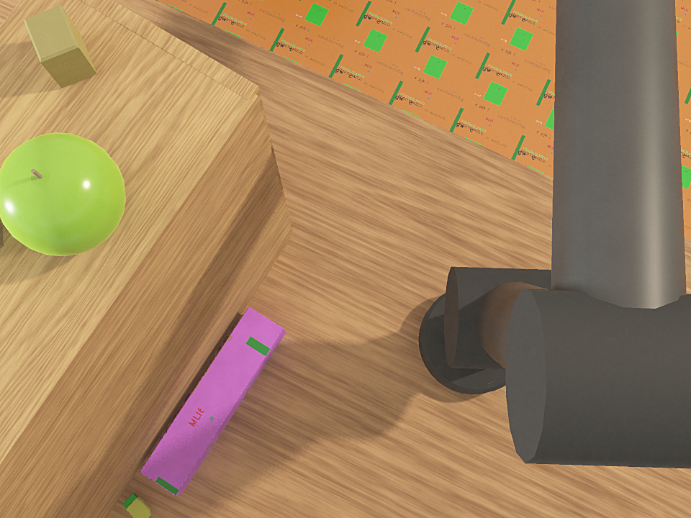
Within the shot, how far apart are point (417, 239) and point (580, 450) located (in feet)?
1.758

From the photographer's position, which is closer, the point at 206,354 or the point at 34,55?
the point at 34,55

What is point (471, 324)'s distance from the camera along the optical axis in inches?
25.12

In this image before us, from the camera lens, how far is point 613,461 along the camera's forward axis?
381mm

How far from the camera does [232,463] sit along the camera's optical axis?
0.837m

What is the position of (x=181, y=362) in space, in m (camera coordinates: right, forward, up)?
(-0.160, 0.741, -0.101)

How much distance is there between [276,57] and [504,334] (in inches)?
21.61

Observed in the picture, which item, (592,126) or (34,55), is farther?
(34,55)

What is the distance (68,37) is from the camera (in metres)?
0.480

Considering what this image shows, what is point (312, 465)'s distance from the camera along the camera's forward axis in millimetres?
838

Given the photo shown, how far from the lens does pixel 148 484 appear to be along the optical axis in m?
0.832

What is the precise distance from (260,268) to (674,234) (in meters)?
0.511

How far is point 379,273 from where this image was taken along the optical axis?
0.884 metres

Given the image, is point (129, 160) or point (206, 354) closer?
point (129, 160)

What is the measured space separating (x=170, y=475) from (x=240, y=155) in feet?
1.316

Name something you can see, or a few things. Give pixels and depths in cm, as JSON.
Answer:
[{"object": "box", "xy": [213, 402], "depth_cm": 81.2}, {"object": "plug", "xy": [137, 507], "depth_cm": 81.7}]

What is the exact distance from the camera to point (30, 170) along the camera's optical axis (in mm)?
432

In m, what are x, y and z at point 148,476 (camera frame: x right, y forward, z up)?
(-0.205, 0.796, -0.227)
